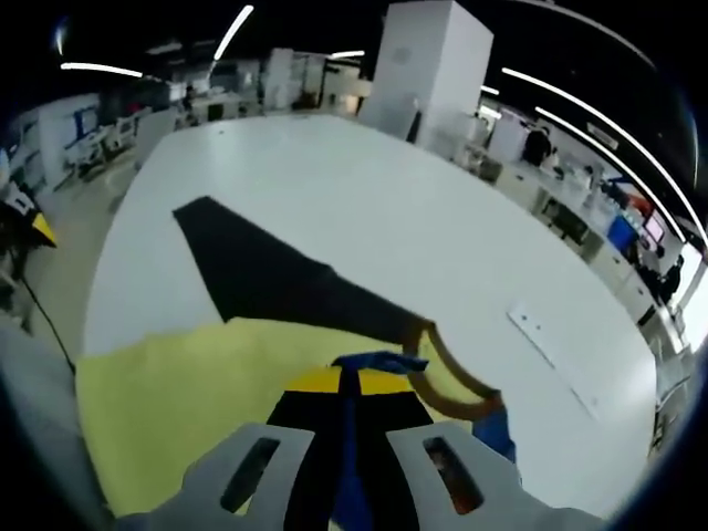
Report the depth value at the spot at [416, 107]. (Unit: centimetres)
210.3 centimetres
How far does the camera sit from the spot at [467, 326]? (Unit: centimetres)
27.2 centimetres
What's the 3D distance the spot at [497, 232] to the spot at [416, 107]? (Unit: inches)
92.6 inches
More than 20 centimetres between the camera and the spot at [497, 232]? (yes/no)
yes
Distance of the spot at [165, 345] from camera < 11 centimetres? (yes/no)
no
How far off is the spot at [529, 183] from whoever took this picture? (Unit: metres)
1.538 metres
